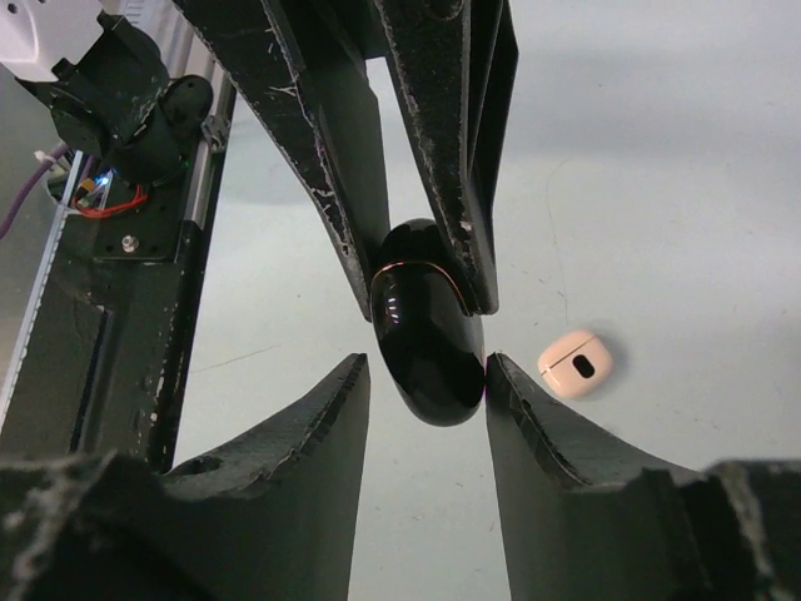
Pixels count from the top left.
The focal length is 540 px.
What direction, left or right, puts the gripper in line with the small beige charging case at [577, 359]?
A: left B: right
B
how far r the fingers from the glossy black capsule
2.5 centimetres
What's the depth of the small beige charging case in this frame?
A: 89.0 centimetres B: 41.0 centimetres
B
